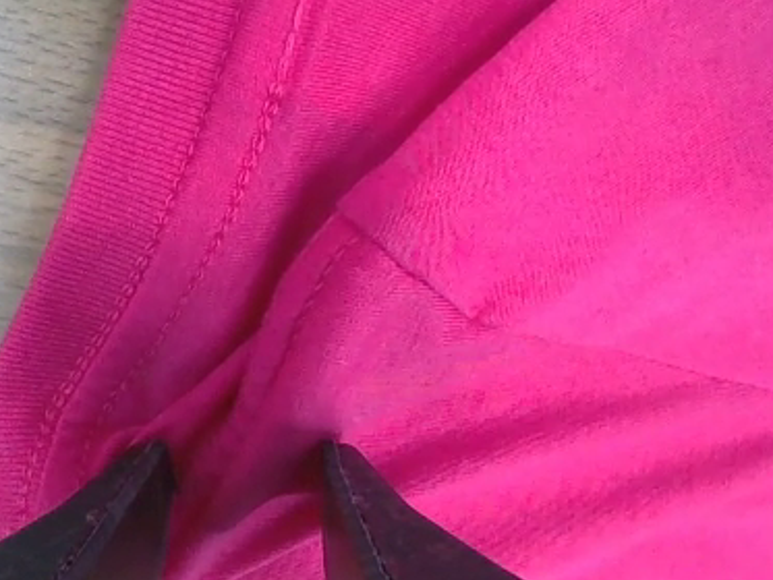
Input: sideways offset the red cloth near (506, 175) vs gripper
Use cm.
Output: 4.1 right
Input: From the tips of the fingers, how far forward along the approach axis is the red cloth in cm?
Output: 1.8
